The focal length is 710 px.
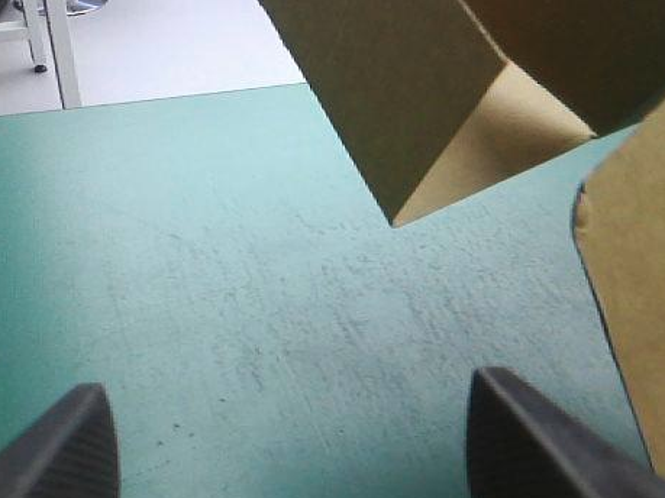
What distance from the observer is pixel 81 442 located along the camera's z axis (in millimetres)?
98

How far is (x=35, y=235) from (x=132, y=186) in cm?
9.8

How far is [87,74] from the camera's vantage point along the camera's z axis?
8.558ft

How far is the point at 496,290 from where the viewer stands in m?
0.519

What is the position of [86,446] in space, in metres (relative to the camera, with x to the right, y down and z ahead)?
(-0.035, 0.028, 0.100)

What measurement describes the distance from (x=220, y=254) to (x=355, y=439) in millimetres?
192

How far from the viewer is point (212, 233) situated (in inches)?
21.76

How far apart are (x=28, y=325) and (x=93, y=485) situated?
0.387 meters

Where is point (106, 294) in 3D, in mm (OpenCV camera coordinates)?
(-156, 32, 485)

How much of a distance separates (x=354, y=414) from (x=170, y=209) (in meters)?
0.253

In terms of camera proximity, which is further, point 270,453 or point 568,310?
point 568,310

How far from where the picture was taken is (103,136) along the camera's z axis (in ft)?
2.209

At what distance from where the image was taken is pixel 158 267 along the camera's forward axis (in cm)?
51.4

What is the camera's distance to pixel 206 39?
295.8cm

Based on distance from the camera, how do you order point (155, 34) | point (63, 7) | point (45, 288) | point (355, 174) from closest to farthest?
point (45, 288)
point (355, 174)
point (63, 7)
point (155, 34)

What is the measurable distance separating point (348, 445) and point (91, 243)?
0.849 feet

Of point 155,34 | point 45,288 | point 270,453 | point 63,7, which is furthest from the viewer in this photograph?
point 155,34

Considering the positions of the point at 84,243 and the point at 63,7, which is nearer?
the point at 84,243

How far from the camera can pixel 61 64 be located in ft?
6.174

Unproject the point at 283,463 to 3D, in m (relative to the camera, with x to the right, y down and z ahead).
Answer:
(-0.026, 0.115, 0.384)

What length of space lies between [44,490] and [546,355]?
0.420 m

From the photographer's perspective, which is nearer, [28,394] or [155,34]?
[28,394]

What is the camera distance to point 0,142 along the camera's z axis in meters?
0.651
